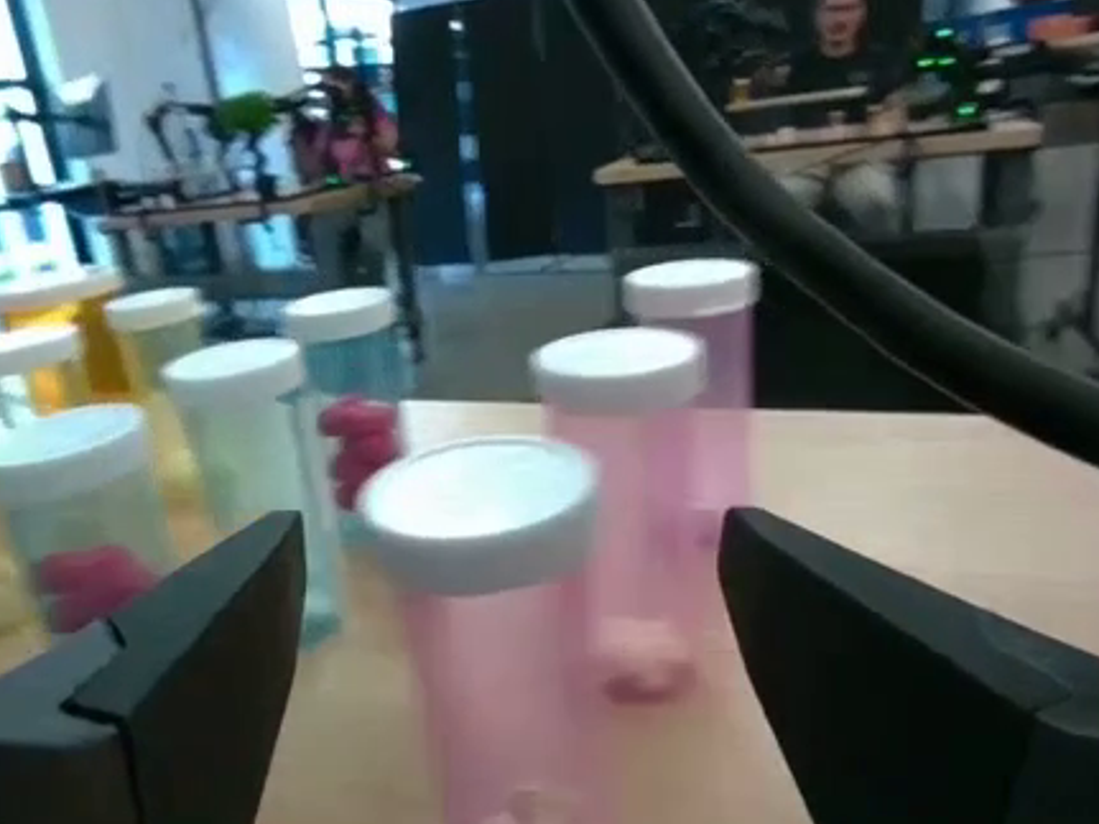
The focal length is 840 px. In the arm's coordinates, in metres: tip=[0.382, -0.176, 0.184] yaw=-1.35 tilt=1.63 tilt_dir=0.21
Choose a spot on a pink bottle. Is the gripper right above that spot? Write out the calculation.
Pink bottle: at (478, 508)
Going straight down, the gripper lands at: (540, 607)
Gap right in the picture ≈ -0.007 m
Gap up in the picture ≈ -0.004 m
Picture right, in the arm's axes = (cos(yaw), sin(yaw)) = (cos(-1.35), sin(-1.35)) = (0.219, -0.976)
Picture up, in the arm's axes = (-sin(yaw), cos(yaw)) = (0.976, 0.219)
Move = gap right * picture right + gap up * picture up = -0.007 * (0.219, -0.976) + (-0.004) * (0.976, 0.219) = (-0.005, 0.006) m
New position = tip + move = (0.382, -0.176) + (-0.005, 0.006) = (0.377, -0.170) m
Distance to move = sqrt((-0.005)^2 + 0.006^2) = 0.008 m
Lined up (within 0.02 m)? 0.008 < 0.02, so yes
